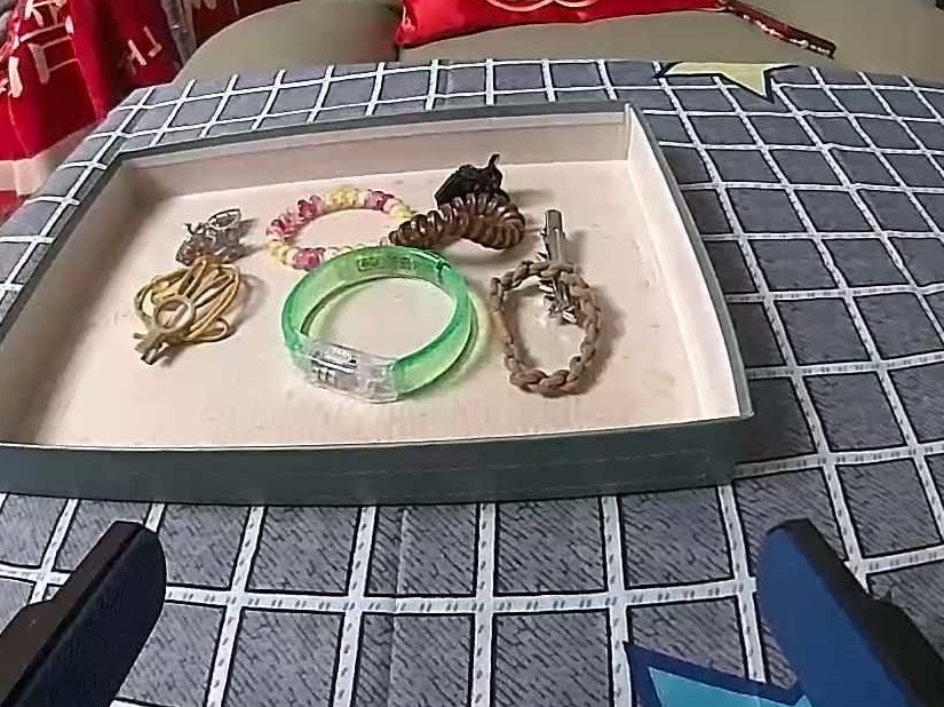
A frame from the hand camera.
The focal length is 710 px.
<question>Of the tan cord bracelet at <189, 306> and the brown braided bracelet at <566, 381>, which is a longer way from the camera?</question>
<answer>the tan cord bracelet</answer>
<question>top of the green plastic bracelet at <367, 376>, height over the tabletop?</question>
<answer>1.6 cm</answer>
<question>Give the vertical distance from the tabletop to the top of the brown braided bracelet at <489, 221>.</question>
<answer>2.1 cm</answer>
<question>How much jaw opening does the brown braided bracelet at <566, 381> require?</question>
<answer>4.0 cm</answer>
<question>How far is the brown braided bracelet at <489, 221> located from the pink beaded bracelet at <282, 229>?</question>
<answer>10.0 cm</answer>
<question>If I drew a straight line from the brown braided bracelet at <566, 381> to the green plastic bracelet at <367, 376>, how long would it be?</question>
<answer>7.1 cm</answer>
